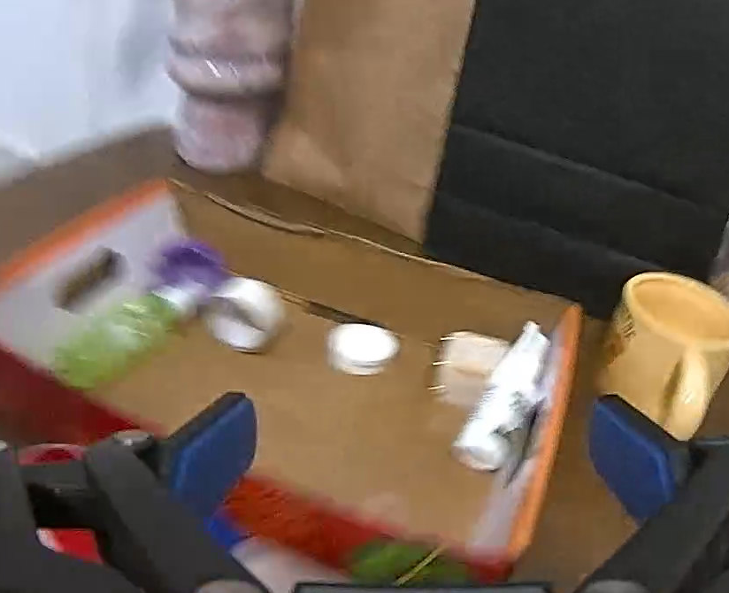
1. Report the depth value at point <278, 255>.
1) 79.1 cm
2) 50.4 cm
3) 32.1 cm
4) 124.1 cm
2
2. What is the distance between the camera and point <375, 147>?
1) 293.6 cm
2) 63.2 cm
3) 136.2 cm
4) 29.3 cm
2
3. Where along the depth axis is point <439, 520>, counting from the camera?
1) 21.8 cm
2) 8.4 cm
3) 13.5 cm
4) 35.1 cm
4
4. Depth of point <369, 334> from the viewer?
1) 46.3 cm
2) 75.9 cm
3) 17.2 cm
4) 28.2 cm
1
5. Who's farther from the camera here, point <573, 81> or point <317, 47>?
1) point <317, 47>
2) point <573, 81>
1
